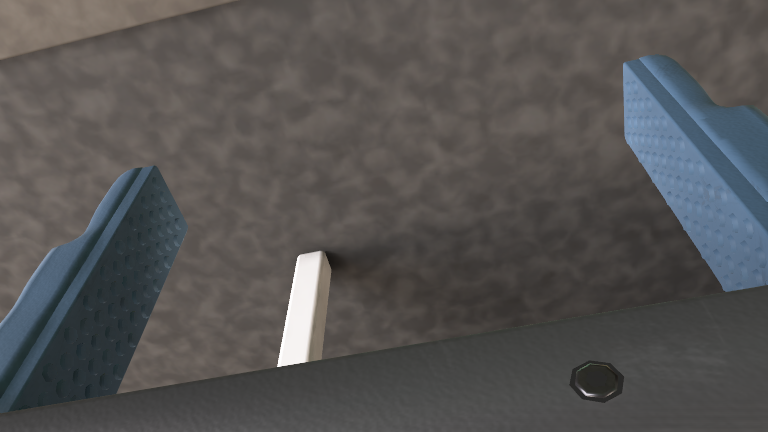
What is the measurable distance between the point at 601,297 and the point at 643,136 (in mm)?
1307

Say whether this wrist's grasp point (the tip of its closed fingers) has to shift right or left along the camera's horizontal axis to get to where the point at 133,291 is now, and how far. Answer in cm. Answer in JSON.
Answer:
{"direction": "left", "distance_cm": 5.4}

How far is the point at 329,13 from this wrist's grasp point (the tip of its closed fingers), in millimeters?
917

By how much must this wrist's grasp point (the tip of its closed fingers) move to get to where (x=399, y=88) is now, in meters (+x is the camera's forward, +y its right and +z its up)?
(0.932, 0.026, 0.204)

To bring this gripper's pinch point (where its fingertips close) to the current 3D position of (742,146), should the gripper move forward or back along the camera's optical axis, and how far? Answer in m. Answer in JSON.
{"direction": "back", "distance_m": 0.050}

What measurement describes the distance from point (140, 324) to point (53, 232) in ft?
4.21

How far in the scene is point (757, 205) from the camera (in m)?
0.09

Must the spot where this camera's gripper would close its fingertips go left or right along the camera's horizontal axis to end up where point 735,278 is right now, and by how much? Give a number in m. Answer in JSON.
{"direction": "right", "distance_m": 0.055}

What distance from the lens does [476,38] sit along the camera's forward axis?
103.3cm

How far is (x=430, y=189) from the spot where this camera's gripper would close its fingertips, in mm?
1053

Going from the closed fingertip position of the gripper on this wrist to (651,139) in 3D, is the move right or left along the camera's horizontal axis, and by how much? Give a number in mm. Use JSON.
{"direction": "right", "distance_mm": 53}

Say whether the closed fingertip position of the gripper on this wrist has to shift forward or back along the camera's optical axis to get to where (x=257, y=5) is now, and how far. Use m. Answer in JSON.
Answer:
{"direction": "forward", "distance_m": 0.851}

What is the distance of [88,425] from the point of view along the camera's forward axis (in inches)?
2.72

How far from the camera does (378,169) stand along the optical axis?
1176 mm

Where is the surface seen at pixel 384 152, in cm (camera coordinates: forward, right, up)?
(115.5, 0.1, 11.7)

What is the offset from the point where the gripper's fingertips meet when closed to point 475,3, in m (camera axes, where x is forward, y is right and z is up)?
(0.849, 0.145, 0.323)

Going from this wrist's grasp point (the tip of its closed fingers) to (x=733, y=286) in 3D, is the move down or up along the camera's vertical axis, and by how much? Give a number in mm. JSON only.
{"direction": "down", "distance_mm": 27}

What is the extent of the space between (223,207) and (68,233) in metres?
0.33

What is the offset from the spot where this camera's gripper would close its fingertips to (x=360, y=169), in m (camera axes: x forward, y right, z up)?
(1.024, -0.045, 0.071)

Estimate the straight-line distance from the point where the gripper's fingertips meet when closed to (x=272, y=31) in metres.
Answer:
0.94
